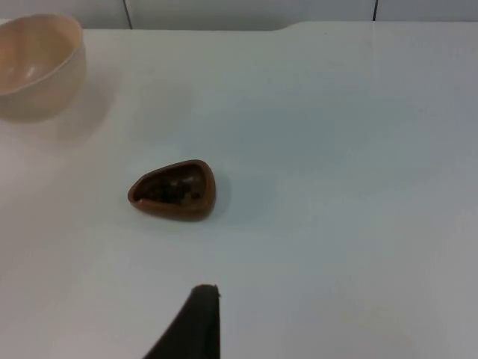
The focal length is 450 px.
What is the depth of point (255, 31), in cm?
71.4
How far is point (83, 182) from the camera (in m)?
0.53
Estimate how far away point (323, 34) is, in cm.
69.8
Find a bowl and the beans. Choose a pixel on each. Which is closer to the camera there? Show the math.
Bowl: pixel (36, 64), depth ≈ 56.9 cm
Beans: pixel (173, 191), depth ≈ 49.6 cm
Compare the depths: 49.6 < 56.9
Closer: beans
